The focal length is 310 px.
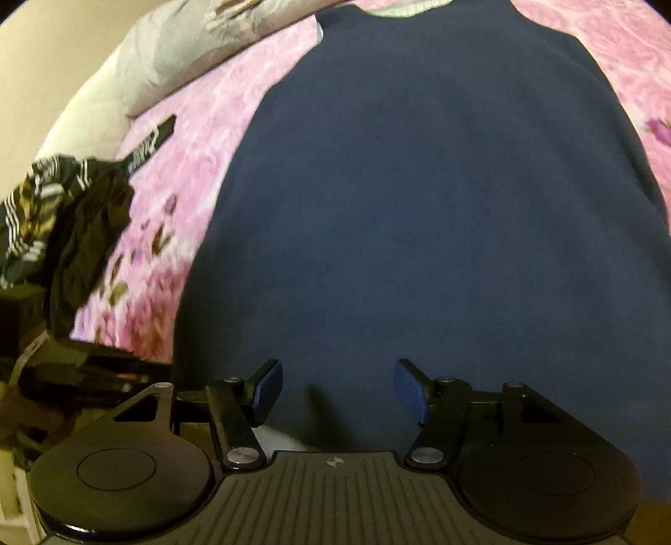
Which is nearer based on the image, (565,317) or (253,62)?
(565,317)

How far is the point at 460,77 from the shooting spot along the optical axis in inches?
8.87

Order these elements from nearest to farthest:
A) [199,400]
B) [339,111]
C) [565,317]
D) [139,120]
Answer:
[199,400], [565,317], [339,111], [139,120]

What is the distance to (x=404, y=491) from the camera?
0.046 m

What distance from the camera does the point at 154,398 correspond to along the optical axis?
0.246ft

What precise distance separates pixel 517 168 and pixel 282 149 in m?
0.227

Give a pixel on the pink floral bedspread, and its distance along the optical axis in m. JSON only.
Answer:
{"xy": [201, 126], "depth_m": 0.464}

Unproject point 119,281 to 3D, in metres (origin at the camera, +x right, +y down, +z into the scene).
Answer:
(-0.356, -0.013, 0.438)

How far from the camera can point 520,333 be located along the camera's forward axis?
0.492 ft

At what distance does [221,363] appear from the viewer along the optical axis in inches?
9.62

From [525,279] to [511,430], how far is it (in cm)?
12.4

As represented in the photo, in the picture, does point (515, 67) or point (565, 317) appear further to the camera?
point (515, 67)

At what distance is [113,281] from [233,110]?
354mm

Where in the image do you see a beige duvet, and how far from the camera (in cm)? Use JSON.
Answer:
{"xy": [180, 46], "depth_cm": 52.8}

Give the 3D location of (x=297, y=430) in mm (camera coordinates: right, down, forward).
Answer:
(-23, 97, 198)

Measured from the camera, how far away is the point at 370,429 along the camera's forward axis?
0.576 feet

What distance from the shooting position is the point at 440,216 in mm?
196

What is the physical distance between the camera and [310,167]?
0.272 m

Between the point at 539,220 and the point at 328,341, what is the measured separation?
15.9cm
